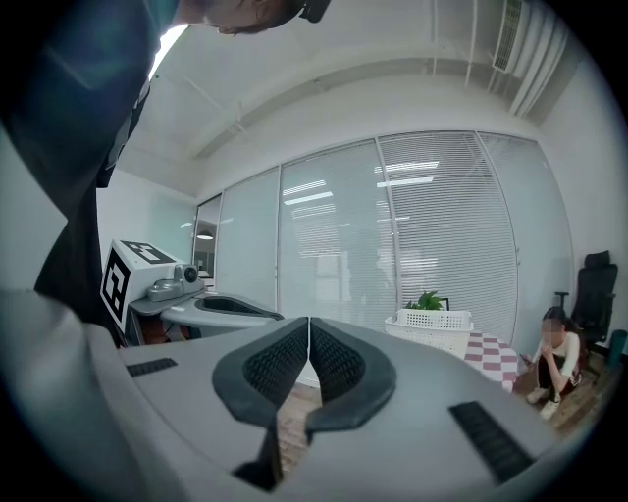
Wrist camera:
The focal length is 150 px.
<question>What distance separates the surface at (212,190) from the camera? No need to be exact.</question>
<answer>229 cm</answer>
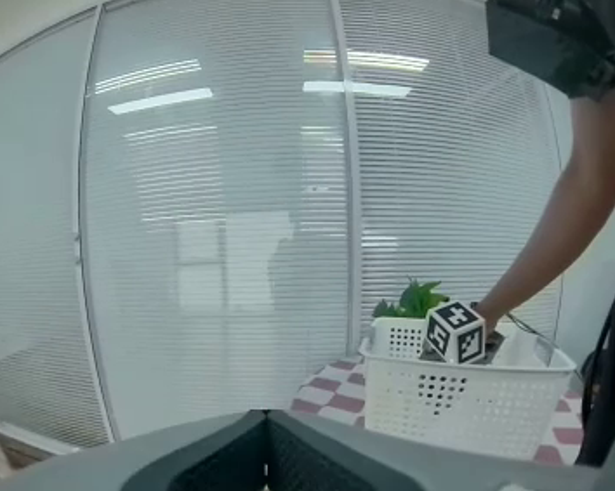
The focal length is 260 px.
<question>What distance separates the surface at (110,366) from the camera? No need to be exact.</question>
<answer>84 cm</answer>
